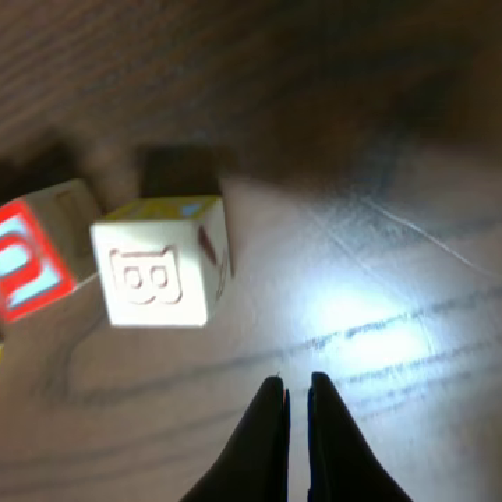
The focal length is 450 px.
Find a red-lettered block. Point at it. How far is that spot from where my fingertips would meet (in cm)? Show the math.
Where the fingertips would meet: at (289, 415), depth ≈ 9.5 cm
Red-lettered block: at (25, 246), depth ≈ 12.6 cm
Ahead = object depth - fingertip depth = 12.6 - 9.5 = 3.1 cm
Right of the fingertips ≈ -7.4 cm
Down from the fingertips ≈ -3.6 cm
Straight-line distance = sqrt(ahead^2 + right^2 + down^2) = sqrt(3.1^2 + (-7.4)^2 + (-3.6)^2) = 8.8 cm
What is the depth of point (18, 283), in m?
0.130
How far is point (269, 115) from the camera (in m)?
0.134
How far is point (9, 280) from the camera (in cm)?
13.0
